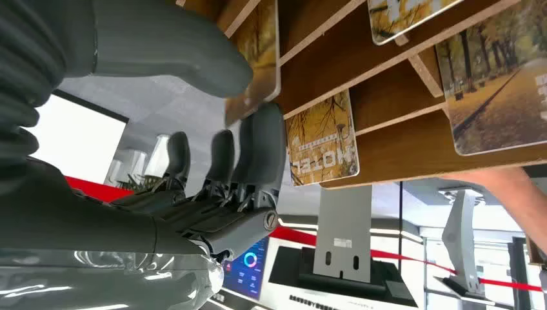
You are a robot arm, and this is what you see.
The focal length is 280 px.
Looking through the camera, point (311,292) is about 61 cm away.
